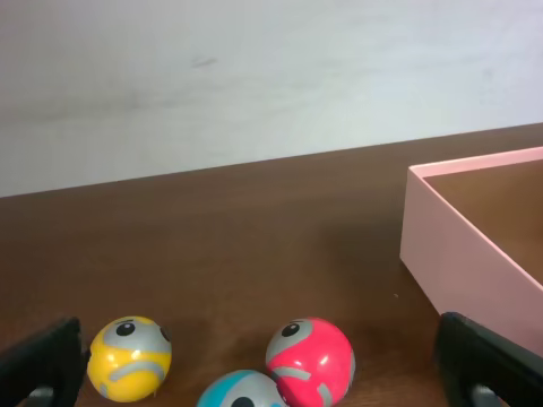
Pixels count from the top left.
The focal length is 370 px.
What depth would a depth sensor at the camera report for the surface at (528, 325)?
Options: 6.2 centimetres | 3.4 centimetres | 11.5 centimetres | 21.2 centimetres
21.2 centimetres
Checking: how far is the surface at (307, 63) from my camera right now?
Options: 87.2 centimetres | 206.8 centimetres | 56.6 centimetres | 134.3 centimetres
56.6 centimetres
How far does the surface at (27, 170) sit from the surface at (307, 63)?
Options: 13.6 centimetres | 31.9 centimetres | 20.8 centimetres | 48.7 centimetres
48.7 centimetres
